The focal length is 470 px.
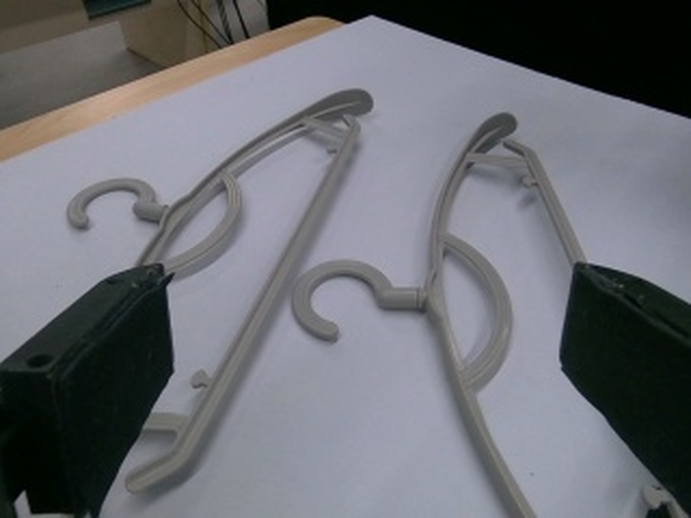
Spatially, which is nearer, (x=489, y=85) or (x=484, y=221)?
(x=484, y=221)

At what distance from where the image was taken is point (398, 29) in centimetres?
61.7

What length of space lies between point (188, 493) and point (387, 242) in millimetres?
202

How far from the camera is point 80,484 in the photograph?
6.2 cm

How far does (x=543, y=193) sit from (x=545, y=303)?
0.103 metres

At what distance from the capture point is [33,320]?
0.275m

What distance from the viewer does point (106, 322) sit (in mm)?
70

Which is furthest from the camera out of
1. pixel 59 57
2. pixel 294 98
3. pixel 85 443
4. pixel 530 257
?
pixel 59 57

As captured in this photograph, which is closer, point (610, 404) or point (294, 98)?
point (610, 404)

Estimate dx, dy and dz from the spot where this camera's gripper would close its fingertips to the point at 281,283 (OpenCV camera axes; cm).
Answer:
(-4.5, 0.9, 19.0)

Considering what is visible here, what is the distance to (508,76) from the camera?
533mm

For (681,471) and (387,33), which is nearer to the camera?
(681,471)

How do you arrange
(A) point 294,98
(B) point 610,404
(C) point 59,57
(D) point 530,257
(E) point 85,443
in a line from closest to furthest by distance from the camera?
1. (E) point 85,443
2. (B) point 610,404
3. (D) point 530,257
4. (A) point 294,98
5. (C) point 59,57

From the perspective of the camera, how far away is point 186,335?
275mm

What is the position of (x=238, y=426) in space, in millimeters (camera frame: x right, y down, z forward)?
(-55, 86, 239)

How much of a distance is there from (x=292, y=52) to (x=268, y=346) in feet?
1.352

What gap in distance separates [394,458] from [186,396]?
114 millimetres

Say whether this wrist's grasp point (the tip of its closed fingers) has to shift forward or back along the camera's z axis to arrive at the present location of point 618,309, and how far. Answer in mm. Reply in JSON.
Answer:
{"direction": "back", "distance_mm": 34}

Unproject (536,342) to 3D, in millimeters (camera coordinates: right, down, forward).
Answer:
(113, 50, 286)

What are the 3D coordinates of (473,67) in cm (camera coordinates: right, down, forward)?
(14.7, -22.0, 54.7)

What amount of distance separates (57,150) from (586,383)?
445 millimetres

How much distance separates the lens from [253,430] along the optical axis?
23.7cm

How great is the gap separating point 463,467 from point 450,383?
0.150ft

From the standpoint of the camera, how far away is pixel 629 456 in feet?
0.789

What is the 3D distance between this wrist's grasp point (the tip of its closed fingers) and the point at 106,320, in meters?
0.059

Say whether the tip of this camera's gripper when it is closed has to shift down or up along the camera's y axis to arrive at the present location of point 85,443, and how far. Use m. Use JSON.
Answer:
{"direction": "down", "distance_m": 0.018}

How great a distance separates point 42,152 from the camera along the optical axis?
0.394 meters
